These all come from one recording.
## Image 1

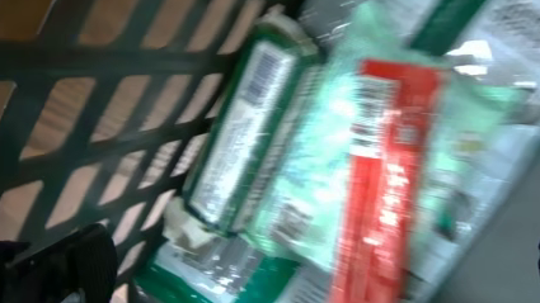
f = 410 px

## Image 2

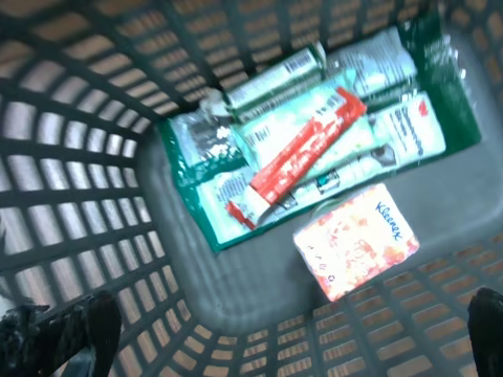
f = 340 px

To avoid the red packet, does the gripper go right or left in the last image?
Left.
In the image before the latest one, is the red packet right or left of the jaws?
Right.
